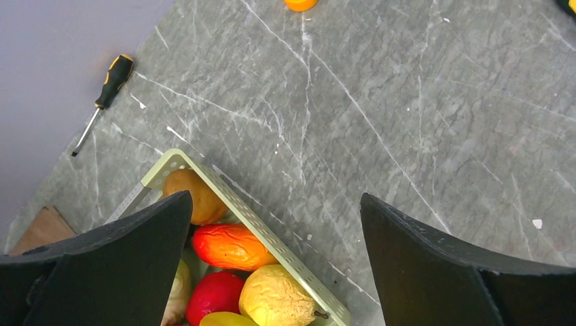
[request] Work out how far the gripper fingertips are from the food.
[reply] 0.219 metres.
